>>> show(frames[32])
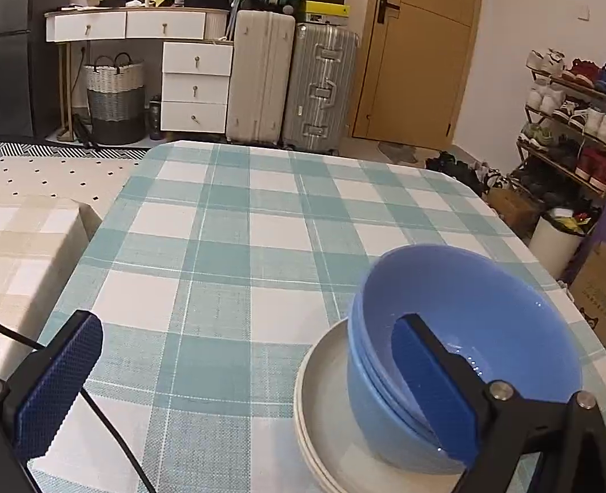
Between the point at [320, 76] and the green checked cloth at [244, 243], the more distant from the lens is the point at [320, 76].
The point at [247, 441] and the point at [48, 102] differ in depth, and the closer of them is the point at [247, 441].
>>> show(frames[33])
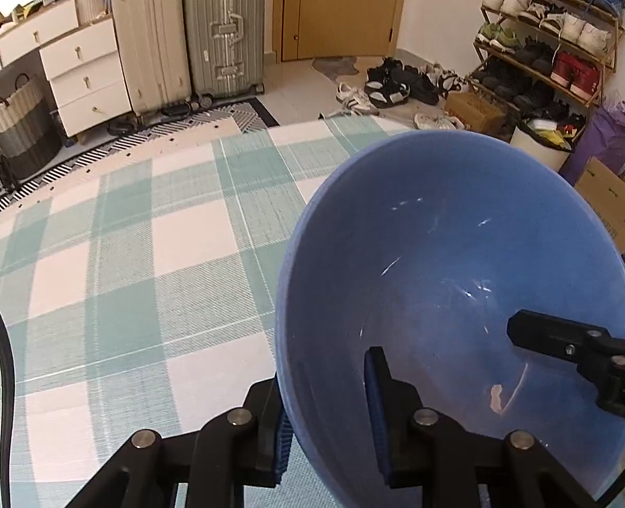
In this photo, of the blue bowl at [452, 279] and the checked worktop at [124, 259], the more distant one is the checked worktop.
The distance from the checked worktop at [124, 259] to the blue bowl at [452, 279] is 1.1 ft.
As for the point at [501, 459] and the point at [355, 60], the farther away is the point at [355, 60].
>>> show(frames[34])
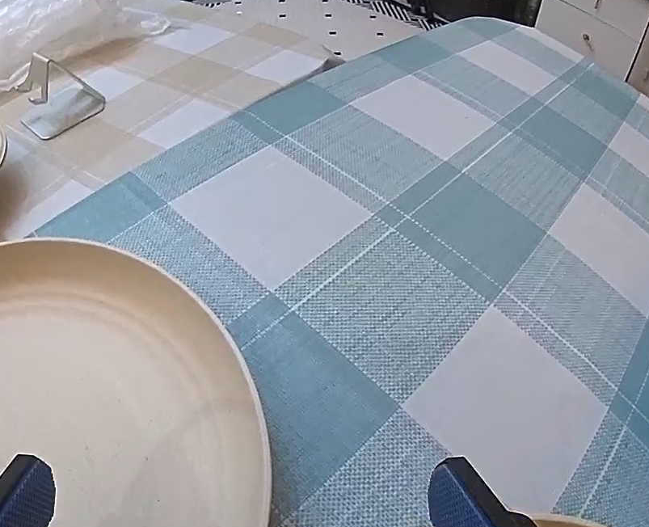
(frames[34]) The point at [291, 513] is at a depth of 0.5 ft.
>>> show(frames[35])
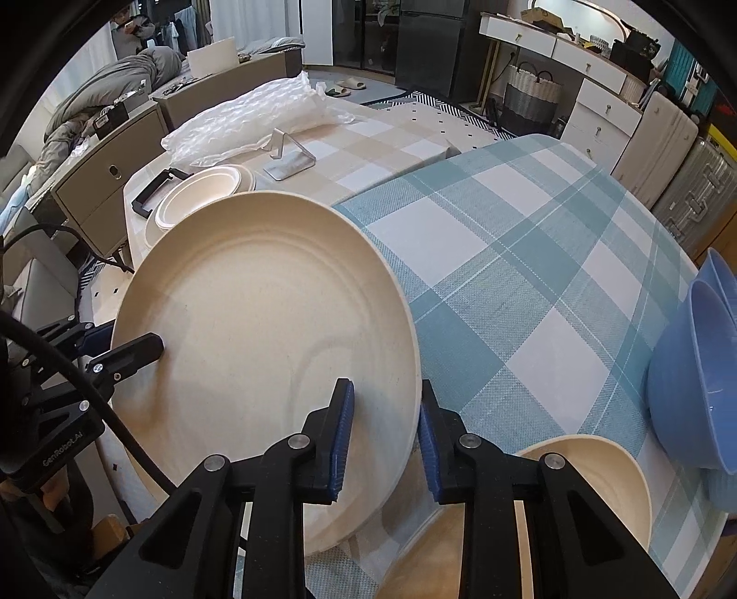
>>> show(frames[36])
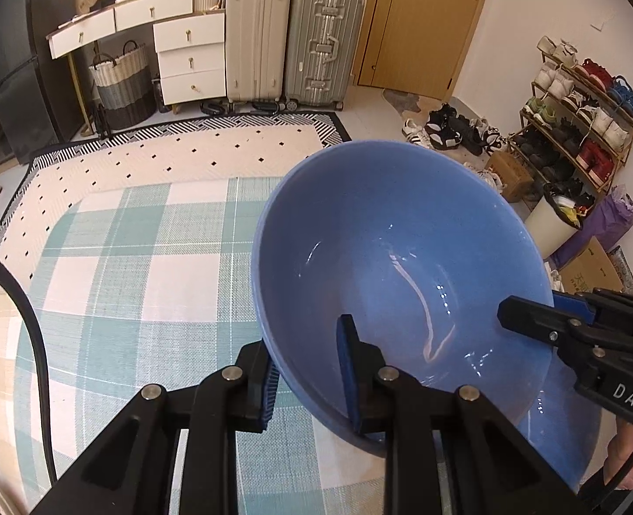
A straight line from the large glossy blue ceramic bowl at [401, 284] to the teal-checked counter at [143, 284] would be 1.0 ft long.
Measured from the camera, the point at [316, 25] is 4.2 ft away.
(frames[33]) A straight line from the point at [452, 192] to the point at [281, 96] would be 7.1 ft long.
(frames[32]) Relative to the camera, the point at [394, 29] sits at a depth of 9.0 ft.
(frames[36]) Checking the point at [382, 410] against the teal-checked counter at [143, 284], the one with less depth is the point at [382, 410].
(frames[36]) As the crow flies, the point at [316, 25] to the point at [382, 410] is 6.7 ft.
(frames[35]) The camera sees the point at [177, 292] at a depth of 0.5 ft.
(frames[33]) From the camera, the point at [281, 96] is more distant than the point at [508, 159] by 6.1 ft.
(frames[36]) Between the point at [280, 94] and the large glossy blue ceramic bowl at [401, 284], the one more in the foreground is the large glossy blue ceramic bowl at [401, 284].
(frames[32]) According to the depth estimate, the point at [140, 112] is 7.8 ft from the camera.
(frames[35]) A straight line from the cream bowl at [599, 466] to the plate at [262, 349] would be 0.8 ft long.
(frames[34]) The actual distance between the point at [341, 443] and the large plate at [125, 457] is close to 0.3 ft.
